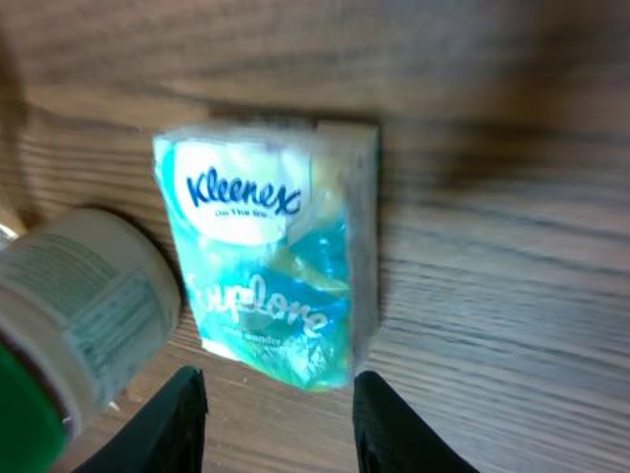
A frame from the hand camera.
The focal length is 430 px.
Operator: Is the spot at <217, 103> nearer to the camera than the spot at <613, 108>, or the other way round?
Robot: The spot at <613, 108>, it seems.
